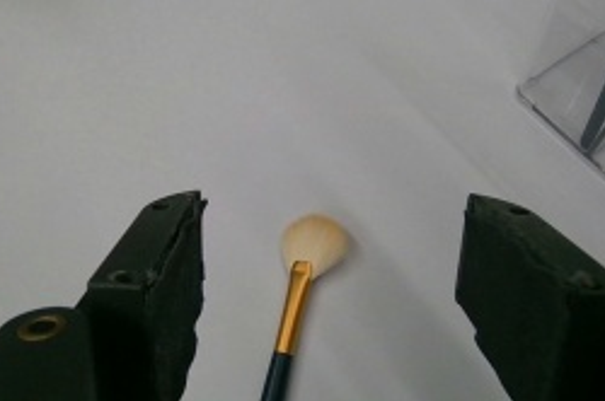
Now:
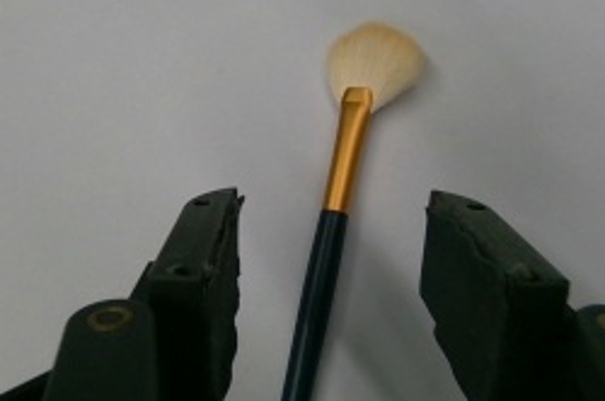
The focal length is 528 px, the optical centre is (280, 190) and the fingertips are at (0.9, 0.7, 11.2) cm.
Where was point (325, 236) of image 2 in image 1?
[276, 373]
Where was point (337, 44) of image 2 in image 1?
[289, 229]
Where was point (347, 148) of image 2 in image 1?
[293, 306]
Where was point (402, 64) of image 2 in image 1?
[335, 243]
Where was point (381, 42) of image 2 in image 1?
[319, 227]
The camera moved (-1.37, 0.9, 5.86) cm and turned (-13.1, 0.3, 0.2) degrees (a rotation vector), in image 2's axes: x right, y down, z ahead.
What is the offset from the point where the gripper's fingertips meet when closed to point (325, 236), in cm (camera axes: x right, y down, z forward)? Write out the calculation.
Match in image 1: (276, 373)
Lens distortion: small
Corrected for the turn = (276, 373) rotated by (13.1, -0.3, -0.2) degrees = (274, 246)
Parallax in x = 274 - 325 = -51 px
Pixels from centre = 274 - 280 = -6 px
Depth = (focal length * move right - pixels from centre * move ahead) / parallax = (528 * (-1.37) - (-6) * 5.86) / (-51) = (-723.36 - (-35.16)) / (-51) = -688.2 / (-51) = 13.5 cm
Right of the camera = (x - centre x) * depth / focal length = (325 - 280) * 13.5 / 528 = 1.2 cm
Down from the camera = (y - centre y) * depth / focal length = (236 - 190) * 13.5 / 528 = 1.2 cm
Offset = (right, down, depth) - fingertips = (1.2, 1.2, 13.5) - (0.9, 0.7, 11.2) = (0.3, 0.5, 2.3) cm
If I closed now, would that point be between the fingertips? no
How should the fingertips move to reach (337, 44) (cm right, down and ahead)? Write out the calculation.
Match in image 1: (289, 229)
Lens distortion: small
Corrected for the turn = (289, 229) rotated by (13.1, -0.3, -0.2) degrees = (286, 108)
Parallax in y = 108 - 44 = 64 px
Pixels from centre = 108 - 190 = -82 px
Depth = (focal length * move down - pixels from centre * move ahead) / parallax = (528 * 0.9 - (-82) * 5.86) / 64 = (475.2 - (-480.52)) / 64 = 955.72 / 64 = 14.9 cm
Right of the camera = (x - centre x) * depth / focal length = (337 - 280) * 14.9 / 528 = 1.6 cm
Down from the camera = (y - centre y) * depth / focal length = (44 - 190) * 14.9 / 528 = -4.1 cm
Offset = (right, down, depth) - fingertips = (1.6, -4.1, 14.9) - (0.9, 0.7, 11.2) = (0.7, -4.8, 3.7) cm
If I closed now, would that point be between the fingertips? no
